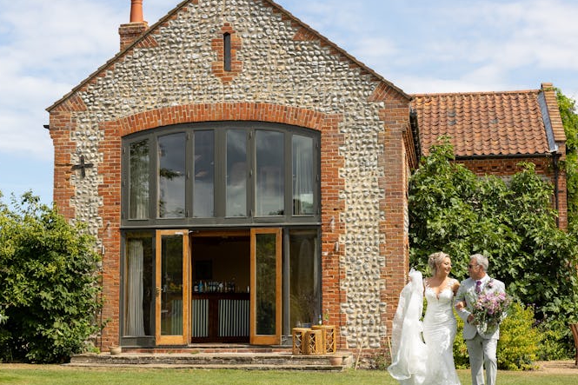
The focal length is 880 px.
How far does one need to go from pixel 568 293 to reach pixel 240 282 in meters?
8.16

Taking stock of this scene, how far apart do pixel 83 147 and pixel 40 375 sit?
17.1ft

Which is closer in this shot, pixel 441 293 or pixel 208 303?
pixel 441 293

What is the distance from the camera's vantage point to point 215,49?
58.0ft

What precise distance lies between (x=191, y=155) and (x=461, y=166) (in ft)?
22.1

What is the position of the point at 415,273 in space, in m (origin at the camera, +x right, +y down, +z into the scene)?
(1.52, 0.98, 10.66)

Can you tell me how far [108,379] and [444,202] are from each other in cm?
927

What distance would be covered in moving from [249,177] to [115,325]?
155 inches

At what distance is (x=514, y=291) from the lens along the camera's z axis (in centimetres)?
1939

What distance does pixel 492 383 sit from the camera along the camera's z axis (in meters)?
10.1

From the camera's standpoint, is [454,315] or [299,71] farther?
[299,71]

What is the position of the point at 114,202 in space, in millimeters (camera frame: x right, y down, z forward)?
(-3491, 191, 17573)

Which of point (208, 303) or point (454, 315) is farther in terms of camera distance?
point (208, 303)

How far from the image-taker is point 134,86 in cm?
1786

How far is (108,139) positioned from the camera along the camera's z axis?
58.3 ft

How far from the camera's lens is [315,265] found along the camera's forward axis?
1704cm

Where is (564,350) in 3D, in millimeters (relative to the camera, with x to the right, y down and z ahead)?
(5871, 3371, 18826)

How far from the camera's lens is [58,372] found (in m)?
15.0

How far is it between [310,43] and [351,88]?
1235 millimetres

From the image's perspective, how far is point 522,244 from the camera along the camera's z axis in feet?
65.1

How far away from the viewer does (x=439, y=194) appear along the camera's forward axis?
65.1 feet
